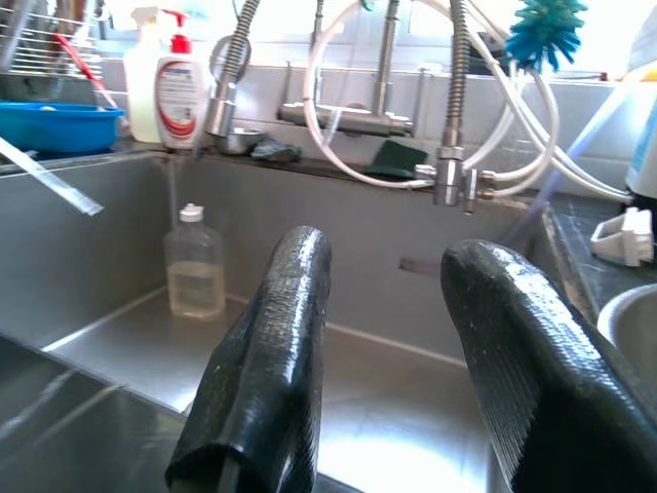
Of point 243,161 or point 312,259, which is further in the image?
point 243,161

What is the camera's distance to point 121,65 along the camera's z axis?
0.67 meters

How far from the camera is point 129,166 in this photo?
556 millimetres

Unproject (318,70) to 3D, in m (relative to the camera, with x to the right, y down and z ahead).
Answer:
(-0.015, -0.214, 0.521)

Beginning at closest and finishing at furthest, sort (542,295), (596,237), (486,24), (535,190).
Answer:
(542,295) → (596,237) → (486,24) → (535,190)

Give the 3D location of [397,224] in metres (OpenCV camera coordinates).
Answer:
(0.082, -0.019, 0.503)

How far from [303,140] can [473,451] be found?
41.8 centimetres

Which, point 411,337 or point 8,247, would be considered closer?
point 8,247

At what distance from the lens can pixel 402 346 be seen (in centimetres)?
54.2

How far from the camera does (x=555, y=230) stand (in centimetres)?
34.5

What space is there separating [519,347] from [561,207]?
39.1 centimetres

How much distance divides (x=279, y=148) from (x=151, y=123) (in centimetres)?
22.3

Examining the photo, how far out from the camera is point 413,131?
0.50m

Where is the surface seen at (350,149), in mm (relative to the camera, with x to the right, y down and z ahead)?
(26, -118, 540)

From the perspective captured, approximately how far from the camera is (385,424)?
426mm

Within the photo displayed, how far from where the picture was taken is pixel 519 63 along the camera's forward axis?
1.140 ft

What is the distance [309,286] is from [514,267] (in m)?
0.04

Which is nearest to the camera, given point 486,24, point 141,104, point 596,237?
point 596,237

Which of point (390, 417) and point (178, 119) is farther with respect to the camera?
point (178, 119)

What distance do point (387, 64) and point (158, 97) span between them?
0.34 m

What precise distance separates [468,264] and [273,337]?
45mm

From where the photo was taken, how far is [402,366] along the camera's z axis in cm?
51.1

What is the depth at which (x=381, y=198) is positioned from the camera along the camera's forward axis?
19.82 inches
